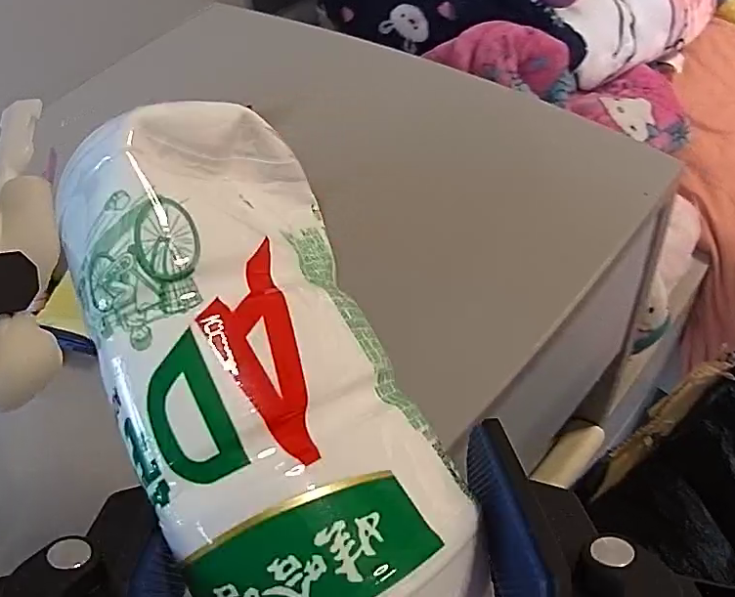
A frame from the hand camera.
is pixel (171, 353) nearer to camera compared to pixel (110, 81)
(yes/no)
Yes.

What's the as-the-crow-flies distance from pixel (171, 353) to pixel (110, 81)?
Around 49.9 cm.

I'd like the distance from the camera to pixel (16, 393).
Around 15.8 cm.

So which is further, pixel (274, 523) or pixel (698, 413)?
Pixel (698, 413).

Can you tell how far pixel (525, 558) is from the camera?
Around 7.9 cm.

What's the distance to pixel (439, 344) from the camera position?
Around 26.2 cm.

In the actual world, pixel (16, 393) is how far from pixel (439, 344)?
Around 17.3 cm.

